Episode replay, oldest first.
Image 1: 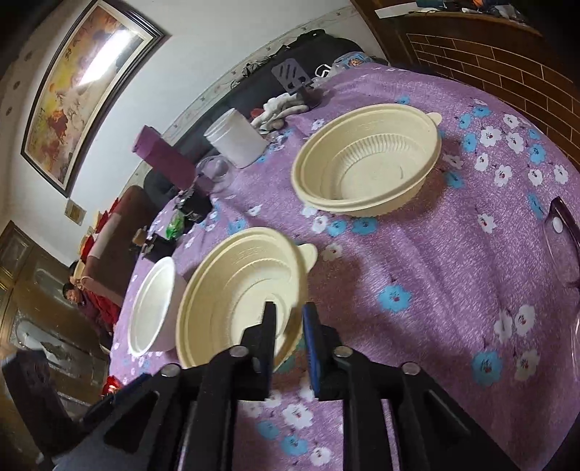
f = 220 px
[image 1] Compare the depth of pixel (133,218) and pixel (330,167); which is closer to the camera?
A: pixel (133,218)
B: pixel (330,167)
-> B
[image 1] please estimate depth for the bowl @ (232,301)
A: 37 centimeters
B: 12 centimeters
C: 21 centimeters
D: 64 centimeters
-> C
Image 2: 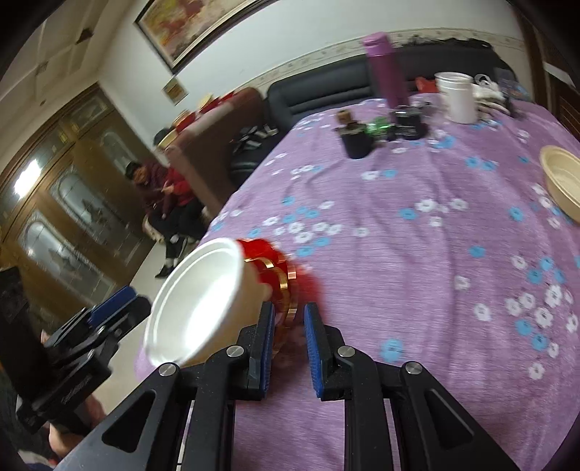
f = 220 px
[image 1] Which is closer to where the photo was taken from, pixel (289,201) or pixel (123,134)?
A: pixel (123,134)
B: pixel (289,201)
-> B
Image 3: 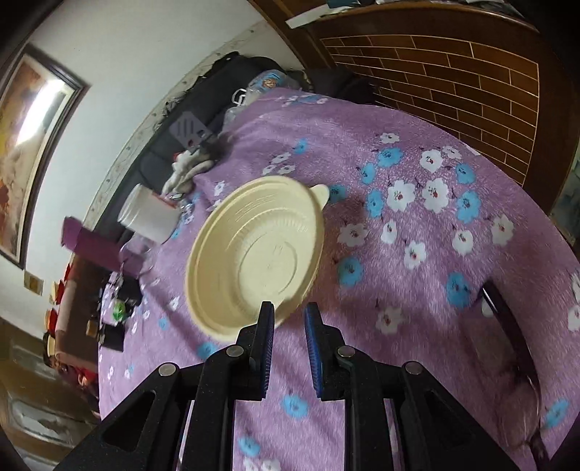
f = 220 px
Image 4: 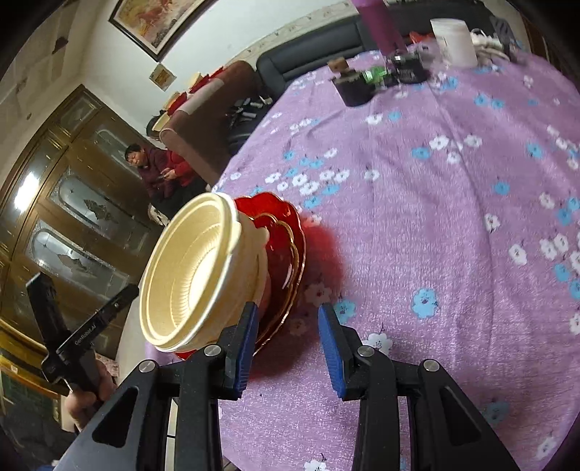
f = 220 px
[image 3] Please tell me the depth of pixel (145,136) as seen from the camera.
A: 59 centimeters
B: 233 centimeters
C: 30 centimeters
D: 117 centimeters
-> D
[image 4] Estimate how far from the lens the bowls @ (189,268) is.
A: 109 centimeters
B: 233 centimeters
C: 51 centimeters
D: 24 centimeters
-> D
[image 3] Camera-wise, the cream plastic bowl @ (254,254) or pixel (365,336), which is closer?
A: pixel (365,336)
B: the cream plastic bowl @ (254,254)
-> A
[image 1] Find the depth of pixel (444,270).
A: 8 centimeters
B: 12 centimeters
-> B
